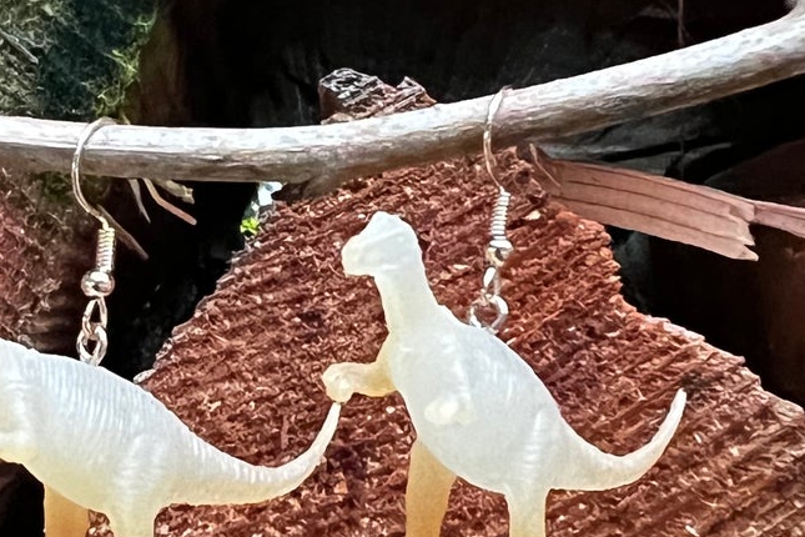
Give me the depth of the dinosaur earring at [476, 413]. (in m) 0.163
How long do you think the silver ear wire hook at [497, 230] is? (in m) 0.024
what depth is the second dinosaur charm at [74, 448] at
(in m) 0.166
